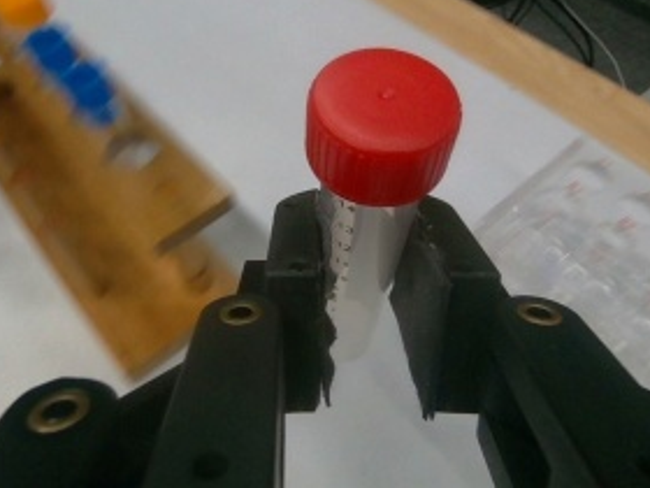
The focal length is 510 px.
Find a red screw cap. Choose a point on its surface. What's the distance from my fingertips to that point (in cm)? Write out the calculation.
Where the fingertips would meet: at (350, 238), depth ≈ 11.2 cm
Red screw cap: at (384, 103), depth ≈ 6.1 cm
Forward = object depth - fingertip depth = 6.1 - 11.2 = -5.1 cm
Right of the fingertips ≈ 0.0 cm
Down from the fingertips ≈ -1.9 cm
Total distance = √(forward² + right² + down²) = √((-5.1)² + 0.0² + (-1.9)²) = 5.4 cm
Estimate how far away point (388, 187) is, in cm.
6.1
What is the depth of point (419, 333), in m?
0.085
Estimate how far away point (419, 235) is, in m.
0.085
